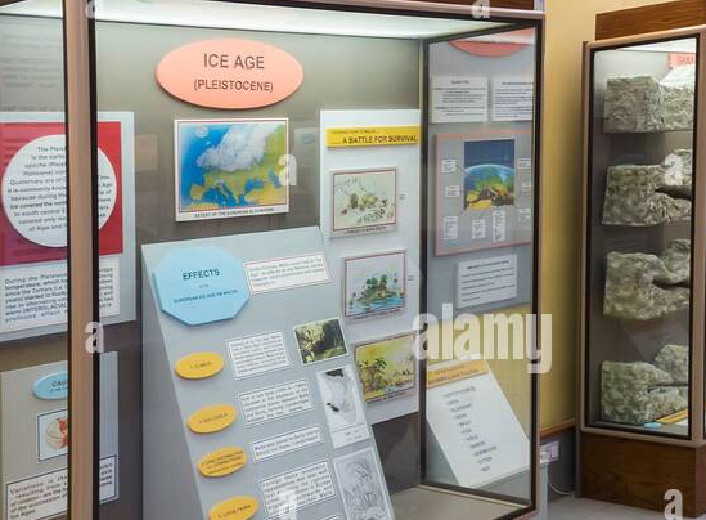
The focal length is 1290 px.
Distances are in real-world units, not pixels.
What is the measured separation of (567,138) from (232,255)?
2.34 m

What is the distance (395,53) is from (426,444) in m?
1.28

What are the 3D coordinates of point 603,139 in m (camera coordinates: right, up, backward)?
(1.06, 0.51, -5.48)

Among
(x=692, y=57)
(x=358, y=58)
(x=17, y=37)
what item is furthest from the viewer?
(x=692, y=57)

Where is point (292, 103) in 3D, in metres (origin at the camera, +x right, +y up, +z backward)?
(-0.17, 0.45, -3.85)

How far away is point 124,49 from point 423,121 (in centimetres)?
134

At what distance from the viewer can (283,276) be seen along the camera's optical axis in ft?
12.2

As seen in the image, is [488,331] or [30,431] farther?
[488,331]

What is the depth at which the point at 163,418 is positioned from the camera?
335 centimetres

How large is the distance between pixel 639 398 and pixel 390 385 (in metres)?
1.58

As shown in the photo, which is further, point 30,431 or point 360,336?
point 360,336

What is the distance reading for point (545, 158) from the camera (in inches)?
212

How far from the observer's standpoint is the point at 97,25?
2.87m

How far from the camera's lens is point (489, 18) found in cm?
402

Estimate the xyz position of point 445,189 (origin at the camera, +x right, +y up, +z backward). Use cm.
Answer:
(31, 23, -434)

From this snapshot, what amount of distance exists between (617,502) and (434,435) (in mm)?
1430

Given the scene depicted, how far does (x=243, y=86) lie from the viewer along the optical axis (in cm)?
365

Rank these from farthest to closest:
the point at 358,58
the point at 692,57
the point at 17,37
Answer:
the point at 692,57
the point at 358,58
the point at 17,37

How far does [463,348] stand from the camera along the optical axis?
4380 mm

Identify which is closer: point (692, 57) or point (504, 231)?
point (504, 231)

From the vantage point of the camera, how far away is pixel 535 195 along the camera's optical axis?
14.3 feet

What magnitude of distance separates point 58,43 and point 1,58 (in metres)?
0.30

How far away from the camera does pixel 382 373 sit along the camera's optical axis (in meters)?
4.17
